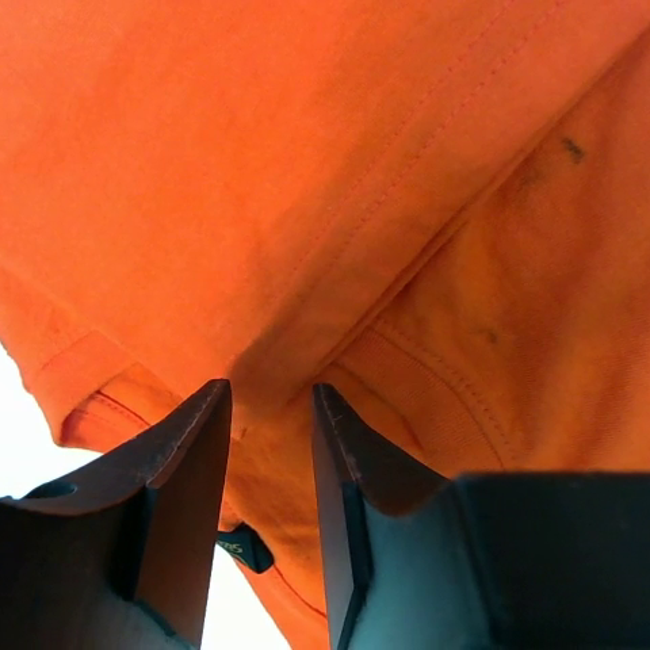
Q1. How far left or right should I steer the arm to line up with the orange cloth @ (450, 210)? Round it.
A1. Right: 4cm

